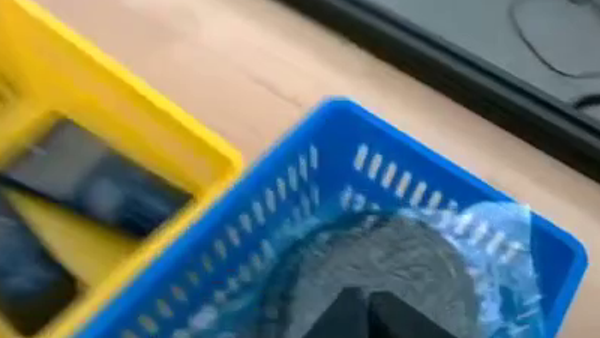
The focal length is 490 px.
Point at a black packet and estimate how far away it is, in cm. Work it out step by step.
Pixel: (71, 169)
Opposite edges: (79, 212), (116, 152)
Apparent size = √((116 - 79)² + (212 - 152)²) = 70 px
Physical size ≈ 3.5 cm
Depth = focal length × physical size / apparent size = 490 × 3.5 / 70 = 24.5 cm
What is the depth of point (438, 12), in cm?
172.8
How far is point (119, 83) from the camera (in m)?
0.217
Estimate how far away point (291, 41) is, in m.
0.338
